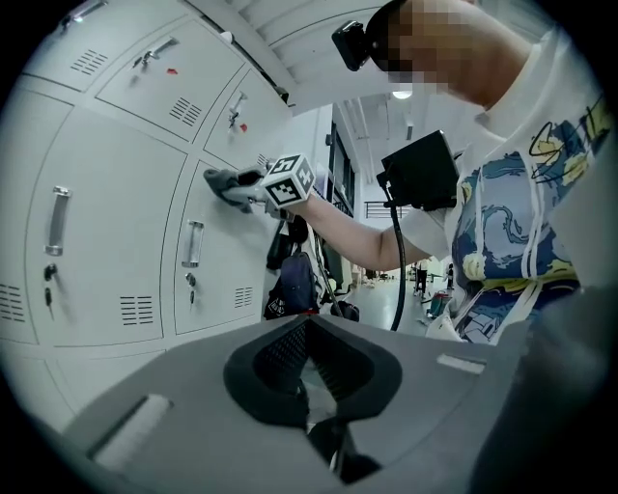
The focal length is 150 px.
I'd like the distance from the camera to the cloth at (230, 181).
[a] 27.9 centimeters
[b] 8.4 centimeters
[c] 50.7 centimeters
[d] 15.3 centimeters
[a]
Let me know the depth of the point at (274, 197).
[a] 11.5 centimeters
[b] 40.8 centimeters
[c] 26.7 centimeters
[d] 17.5 centimeters
[c]
What's the distance to the point at (337, 138) from the camera position?
[a] 345.5 centimeters
[b] 165.0 centimeters
[a]
What depth does the camera see the point at (340, 185) at?
[a] 212.7 centimeters
[b] 355.1 centimeters
[b]
Depth-wise, how much farther is the point at (361, 153) than the point at (240, 158)?
[a] 601.6 centimeters
[b] 398.4 centimeters
[b]
I need to know which is nearer the camera, the point at (275, 114) or the point at (235, 317).
[a] the point at (235, 317)
[b] the point at (275, 114)
[a]
